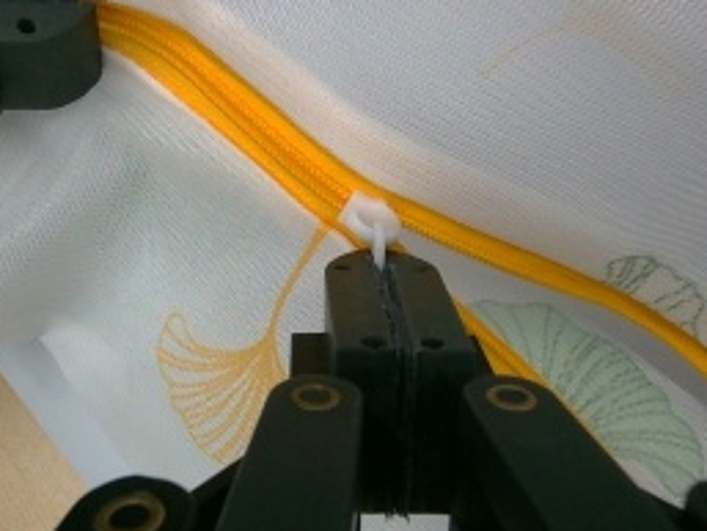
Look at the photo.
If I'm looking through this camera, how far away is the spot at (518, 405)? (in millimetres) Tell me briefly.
Depth: 68 millimeters.
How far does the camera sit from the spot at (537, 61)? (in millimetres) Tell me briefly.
It's about 152 millimeters away.
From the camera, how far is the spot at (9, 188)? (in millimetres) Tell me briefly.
Maybe 129 millimeters.
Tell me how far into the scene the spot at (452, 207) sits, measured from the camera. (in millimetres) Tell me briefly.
Roughly 145 millimeters from the viewpoint.
